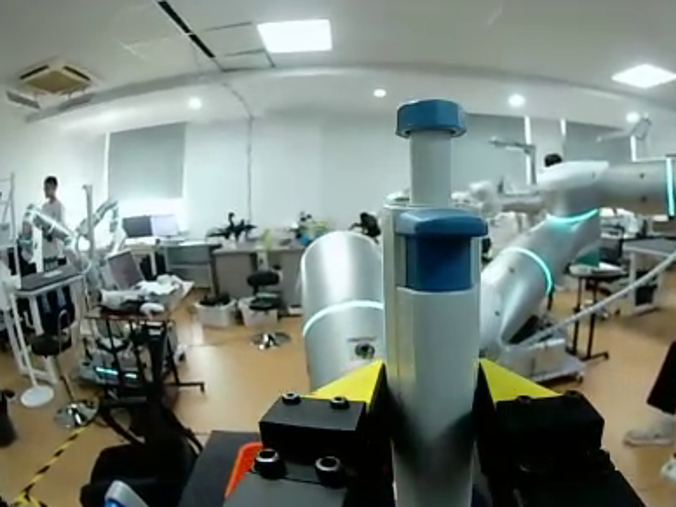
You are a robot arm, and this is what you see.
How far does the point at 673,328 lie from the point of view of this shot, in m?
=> 2.295m
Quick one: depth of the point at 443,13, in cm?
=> 228.2cm
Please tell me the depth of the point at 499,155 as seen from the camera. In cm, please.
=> 515.3cm
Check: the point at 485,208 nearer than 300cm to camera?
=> yes
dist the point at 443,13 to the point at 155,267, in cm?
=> 471.7cm
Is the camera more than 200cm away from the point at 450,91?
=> yes
